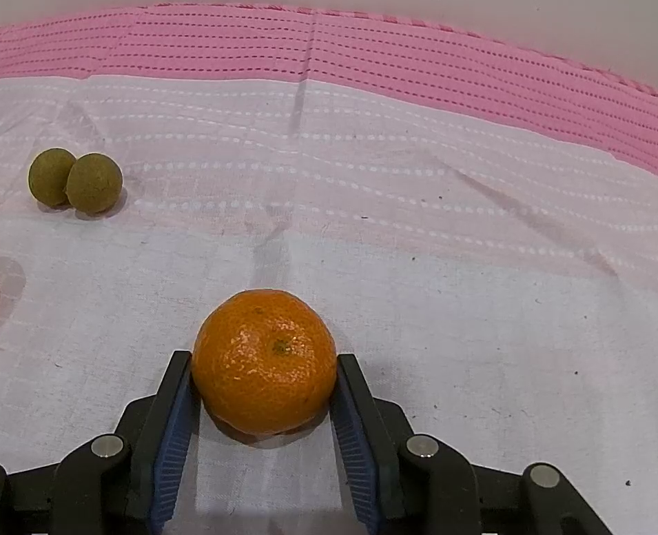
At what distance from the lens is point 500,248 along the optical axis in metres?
0.17

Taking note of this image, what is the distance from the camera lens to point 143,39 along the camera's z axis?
0.27 m

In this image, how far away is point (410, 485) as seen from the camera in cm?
7.5

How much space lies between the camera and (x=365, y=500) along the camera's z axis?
7.7cm

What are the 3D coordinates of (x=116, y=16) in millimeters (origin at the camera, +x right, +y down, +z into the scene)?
(-182, -228, 297)

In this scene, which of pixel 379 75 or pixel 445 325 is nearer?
pixel 445 325

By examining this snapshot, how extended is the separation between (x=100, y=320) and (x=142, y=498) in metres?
0.08

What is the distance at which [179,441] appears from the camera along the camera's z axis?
8.8 cm

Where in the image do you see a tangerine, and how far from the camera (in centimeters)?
(264, 368), 9.9 centimeters

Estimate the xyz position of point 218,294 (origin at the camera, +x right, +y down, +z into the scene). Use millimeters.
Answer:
(-37, 9, 140)

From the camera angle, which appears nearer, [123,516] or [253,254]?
[123,516]

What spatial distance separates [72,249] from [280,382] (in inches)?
4.09

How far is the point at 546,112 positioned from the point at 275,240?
0.24 m

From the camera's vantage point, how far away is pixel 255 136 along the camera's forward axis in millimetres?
199

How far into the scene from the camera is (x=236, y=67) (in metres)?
0.25

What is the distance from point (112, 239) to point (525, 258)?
0.560ft

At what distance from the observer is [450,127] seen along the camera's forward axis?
0.755ft

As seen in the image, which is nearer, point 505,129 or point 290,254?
point 290,254
